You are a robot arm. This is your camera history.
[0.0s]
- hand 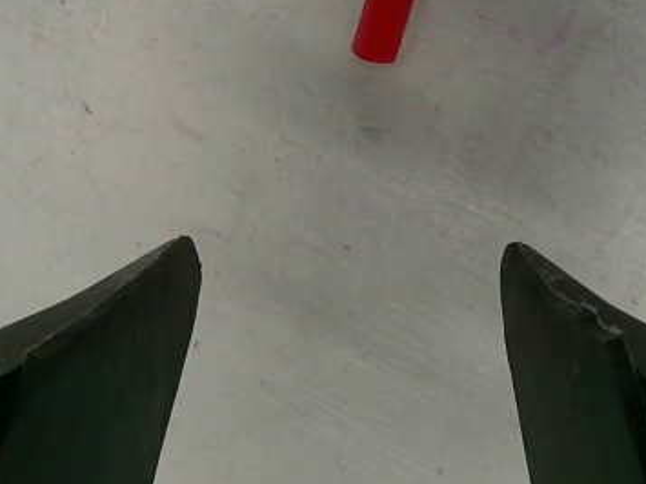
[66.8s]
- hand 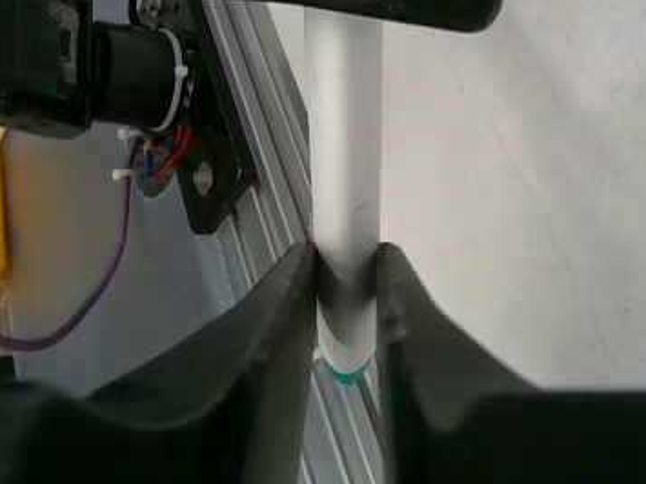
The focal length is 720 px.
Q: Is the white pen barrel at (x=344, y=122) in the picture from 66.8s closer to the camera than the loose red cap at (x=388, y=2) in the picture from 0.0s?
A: Yes
